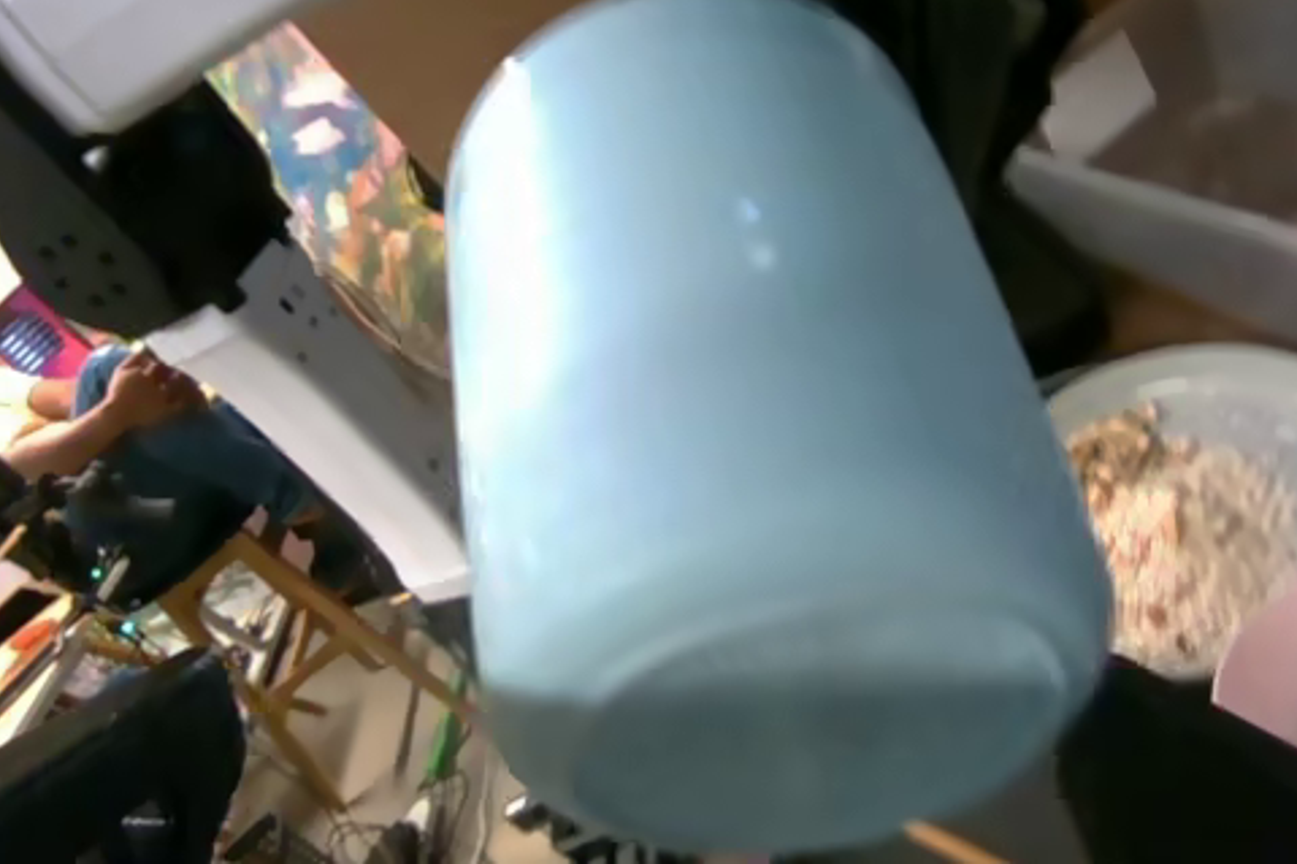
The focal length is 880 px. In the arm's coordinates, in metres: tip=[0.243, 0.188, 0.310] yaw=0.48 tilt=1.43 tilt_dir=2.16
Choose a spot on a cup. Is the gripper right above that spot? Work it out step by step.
Cup: pixel (740, 404)
Where the gripper would land: (651, 698)
Gap right in the picture ≈ 0.028 m
Gap up in the picture ≈ 0.000 m
Picture right, in the arm's axes = (cos(yaw), sin(yaw)) = (cos(0.48), sin(0.48)) = (0.887, 0.462)
Picture up, in the arm's axes = (-sin(yaw), cos(yaw)) = (-0.462, 0.887)
Move = gap right × picture right + gap up × picture up = 0.028 × (0.887, 0.462) + 0.000 × (-0.462, 0.887) = (0.025, 0.013) m
New position = tip + move = (0.243, 0.188) + (0.025, 0.013) = (0.268, 0.201) m
Distance to move = √(0.025² + 0.013²) = 0.028 m
Lined up (within 0.02 m)? 0.028 ≥ 0.02, so no
